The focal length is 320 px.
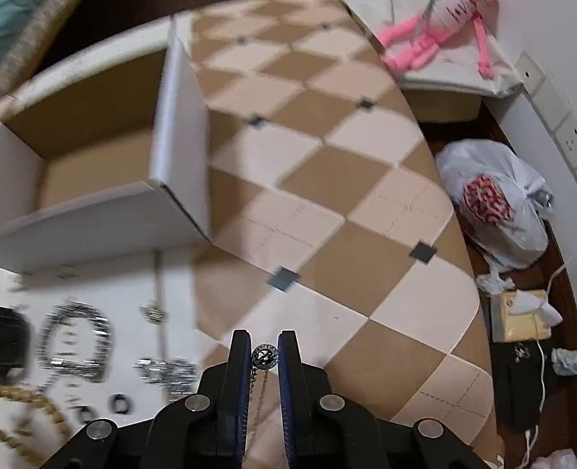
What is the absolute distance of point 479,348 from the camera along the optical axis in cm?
15.3

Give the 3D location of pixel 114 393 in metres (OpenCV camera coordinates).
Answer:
(-0.105, 0.096, 0.157)

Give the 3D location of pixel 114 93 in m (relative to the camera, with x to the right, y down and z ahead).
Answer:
(-0.128, -0.109, 0.199)

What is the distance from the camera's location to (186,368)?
162 millimetres

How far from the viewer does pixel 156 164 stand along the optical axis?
0.130 metres

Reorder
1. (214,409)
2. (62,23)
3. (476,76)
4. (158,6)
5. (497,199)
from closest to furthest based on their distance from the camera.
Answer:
(214,409) → (497,199) → (476,76) → (62,23) → (158,6)

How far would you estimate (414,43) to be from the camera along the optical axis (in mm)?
606

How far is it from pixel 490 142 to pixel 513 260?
9.92 inches

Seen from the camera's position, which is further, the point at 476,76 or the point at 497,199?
the point at 476,76

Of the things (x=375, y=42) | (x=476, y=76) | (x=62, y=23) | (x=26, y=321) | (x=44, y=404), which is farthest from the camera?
(x=62, y=23)

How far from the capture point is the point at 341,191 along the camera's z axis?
197mm

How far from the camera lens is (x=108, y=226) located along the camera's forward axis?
15.2 cm

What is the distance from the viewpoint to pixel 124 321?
0.574 feet

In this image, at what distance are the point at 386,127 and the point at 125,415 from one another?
0.257 metres

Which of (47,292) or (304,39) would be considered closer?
(47,292)

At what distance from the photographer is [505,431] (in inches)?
17.89

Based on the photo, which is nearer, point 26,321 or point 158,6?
point 26,321

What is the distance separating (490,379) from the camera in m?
0.147

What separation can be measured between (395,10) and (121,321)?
925 mm

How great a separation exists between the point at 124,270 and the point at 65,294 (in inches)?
2.14

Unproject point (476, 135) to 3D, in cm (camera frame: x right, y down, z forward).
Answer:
(47.7, -25.4, 68.3)

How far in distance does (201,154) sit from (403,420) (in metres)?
0.201

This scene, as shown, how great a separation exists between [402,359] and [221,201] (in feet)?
0.473
